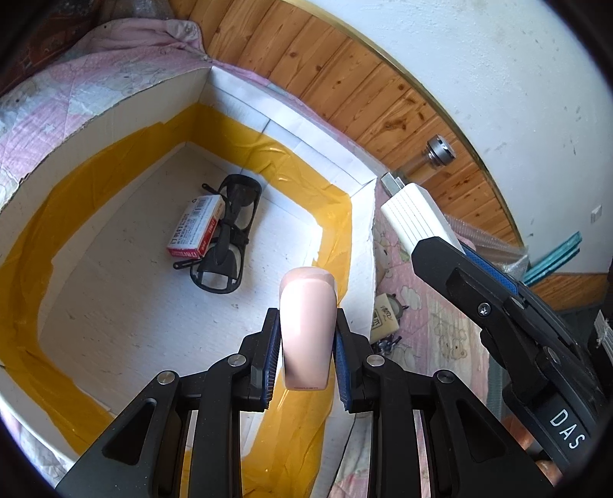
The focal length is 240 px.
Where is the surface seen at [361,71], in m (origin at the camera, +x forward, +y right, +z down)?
(0.396, 0.129, -0.405)

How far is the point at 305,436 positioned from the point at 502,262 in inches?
42.58

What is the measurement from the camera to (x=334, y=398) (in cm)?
12.7

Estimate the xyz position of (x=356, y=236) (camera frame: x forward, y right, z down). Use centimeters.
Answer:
(21.8, 5.0, -1.7)

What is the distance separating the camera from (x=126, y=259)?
17.6 centimetres

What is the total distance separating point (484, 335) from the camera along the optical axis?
6.4 cm

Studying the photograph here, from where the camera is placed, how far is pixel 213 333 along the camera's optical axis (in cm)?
19.9

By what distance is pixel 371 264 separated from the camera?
17.5cm

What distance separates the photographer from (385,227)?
0.438 metres

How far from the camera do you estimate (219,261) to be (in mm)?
203

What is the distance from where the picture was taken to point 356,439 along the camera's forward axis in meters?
0.218

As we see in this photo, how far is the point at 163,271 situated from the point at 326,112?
509 mm

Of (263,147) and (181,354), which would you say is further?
(263,147)

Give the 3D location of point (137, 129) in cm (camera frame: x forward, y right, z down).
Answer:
(14.2, -14.0, -10.5)

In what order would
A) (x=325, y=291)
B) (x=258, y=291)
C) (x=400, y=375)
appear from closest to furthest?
(x=400, y=375)
(x=325, y=291)
(x=258, y=291)

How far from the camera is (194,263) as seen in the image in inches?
7.92

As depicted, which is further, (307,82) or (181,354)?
(307,82)

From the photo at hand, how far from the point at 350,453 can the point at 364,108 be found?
652 millimetres

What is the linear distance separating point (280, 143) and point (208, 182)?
0.322 feet

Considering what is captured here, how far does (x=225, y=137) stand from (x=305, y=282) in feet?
0.749

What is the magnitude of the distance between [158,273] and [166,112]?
0.155m

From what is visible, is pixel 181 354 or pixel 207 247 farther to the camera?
pixel 207 247

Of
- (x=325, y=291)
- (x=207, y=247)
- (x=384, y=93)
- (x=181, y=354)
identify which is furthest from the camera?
(x=384, y=93)
